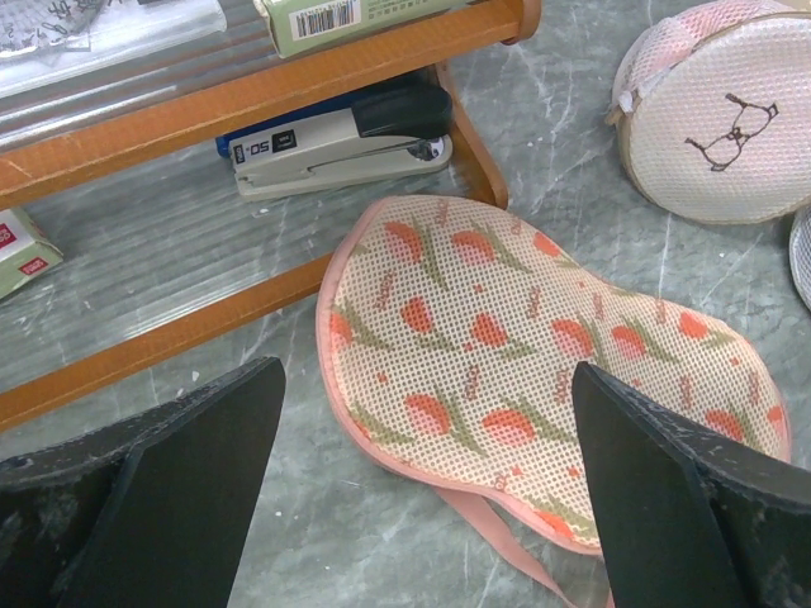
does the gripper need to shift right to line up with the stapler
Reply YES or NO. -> NO.
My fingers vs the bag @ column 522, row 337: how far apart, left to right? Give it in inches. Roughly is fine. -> 2 right
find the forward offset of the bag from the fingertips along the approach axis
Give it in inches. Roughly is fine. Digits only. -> 5
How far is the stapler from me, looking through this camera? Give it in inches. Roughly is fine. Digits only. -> 14
